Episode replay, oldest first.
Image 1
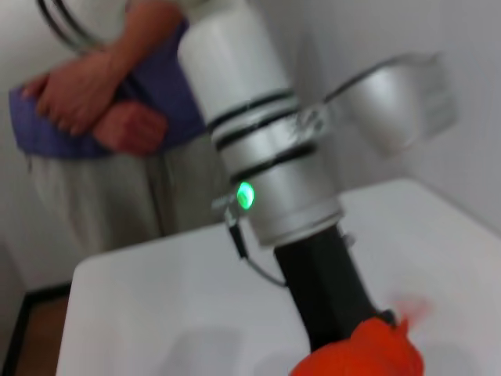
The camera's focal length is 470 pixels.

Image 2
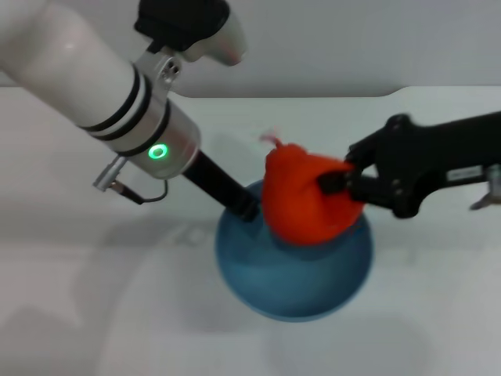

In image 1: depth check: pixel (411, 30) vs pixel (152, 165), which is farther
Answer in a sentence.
Checking pixel (411, 30) against pixel (152, 165), the farther from the camera turns out to be pixel (152, 165).
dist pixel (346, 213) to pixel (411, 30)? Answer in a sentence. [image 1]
Pixel (346, 213) and pixel (411, 30) are 28.2 centimetres apart.
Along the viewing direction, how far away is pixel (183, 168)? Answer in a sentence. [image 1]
The z-distance from the camera to pixel (183, 168) is 91.2 centimetres.
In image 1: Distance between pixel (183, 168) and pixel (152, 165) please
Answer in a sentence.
Between pixel (183, 168) and pixel (152, 165), the distance is 5.8 centimetres.
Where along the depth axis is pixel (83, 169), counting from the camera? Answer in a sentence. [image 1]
The camera is separated from pixel (83, 169) by 85.4 centimetres.
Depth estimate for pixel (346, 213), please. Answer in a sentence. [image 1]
The distance between the lens and pixel (346, 213) is 72.7 centimetres.
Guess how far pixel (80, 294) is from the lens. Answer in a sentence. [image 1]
The estimated depth of pixel (80, 294) from the camera is 63.7 centimetres.
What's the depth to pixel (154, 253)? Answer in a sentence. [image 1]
Measured from the camera, pixel (154, 253) is 69.9 centimetres away.
